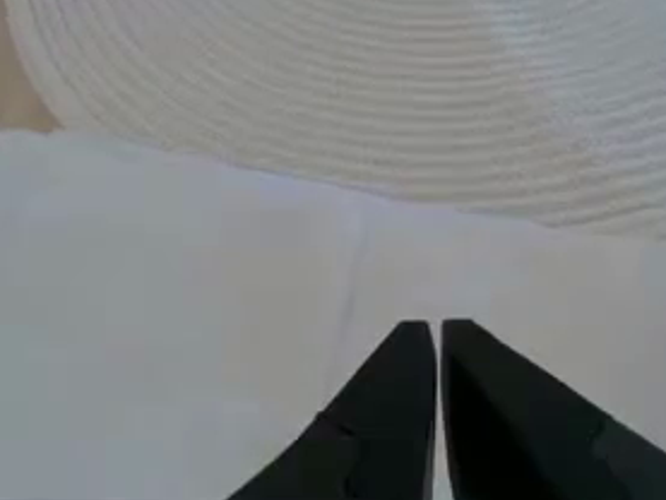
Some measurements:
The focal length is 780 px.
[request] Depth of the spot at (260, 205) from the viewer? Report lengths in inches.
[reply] I'd say 9.3 in.
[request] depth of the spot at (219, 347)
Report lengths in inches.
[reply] Around 8.4 in.
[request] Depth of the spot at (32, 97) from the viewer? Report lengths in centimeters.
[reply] That's 27.6 cm.
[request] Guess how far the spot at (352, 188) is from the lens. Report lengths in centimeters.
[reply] The spot at (352, 188) sits about 23.4 cm away.
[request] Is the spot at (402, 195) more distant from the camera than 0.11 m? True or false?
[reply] true
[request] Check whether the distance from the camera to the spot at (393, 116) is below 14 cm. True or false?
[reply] false
